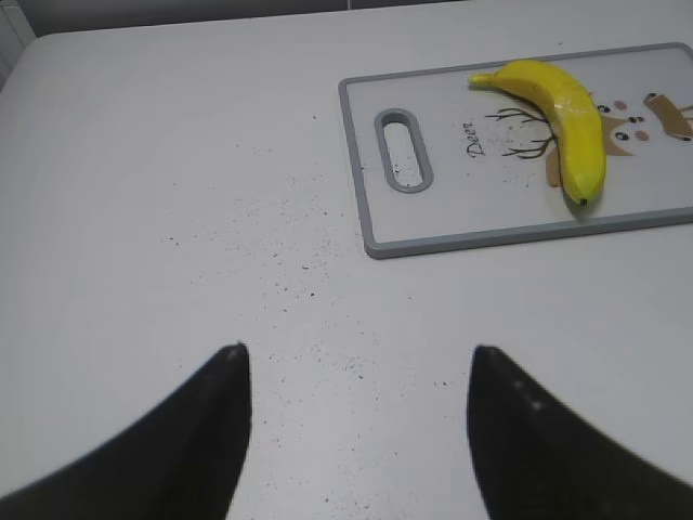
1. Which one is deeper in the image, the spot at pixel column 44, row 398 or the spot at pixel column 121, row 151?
The spot at pixel column 121, row 151
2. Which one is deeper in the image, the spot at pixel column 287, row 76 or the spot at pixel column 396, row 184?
The spot at pixel column 287, row 76
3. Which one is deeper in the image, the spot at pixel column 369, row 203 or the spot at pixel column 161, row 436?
The spot at pixel column 369, row 203
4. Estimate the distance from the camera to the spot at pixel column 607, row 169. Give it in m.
0.45 m
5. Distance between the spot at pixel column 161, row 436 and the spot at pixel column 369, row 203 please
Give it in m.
0.37 m
